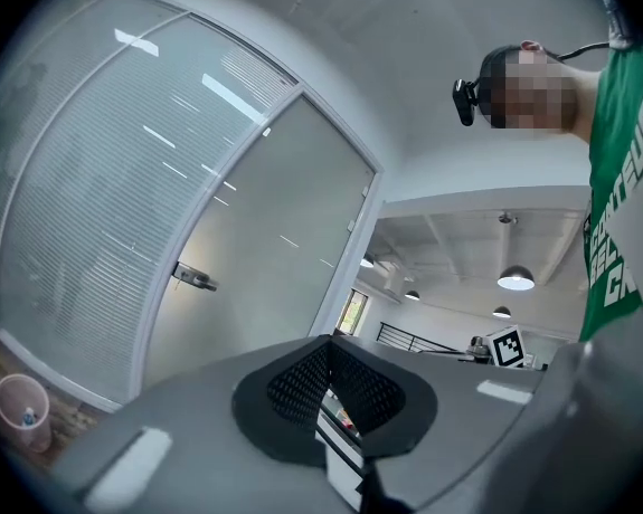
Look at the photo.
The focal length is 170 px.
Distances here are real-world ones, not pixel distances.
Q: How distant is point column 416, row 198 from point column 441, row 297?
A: It comes to 5.415 meters.
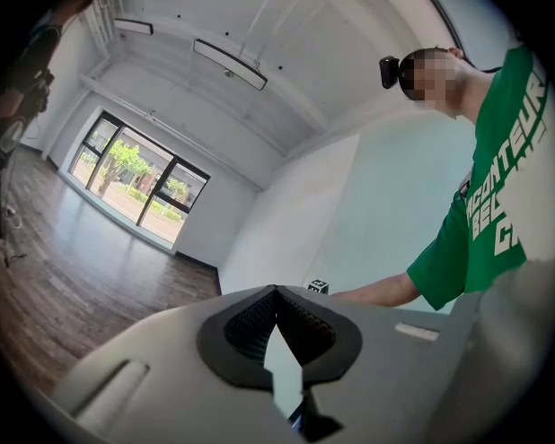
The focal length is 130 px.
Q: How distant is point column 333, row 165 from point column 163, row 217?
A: It comes to 3.158 meters.
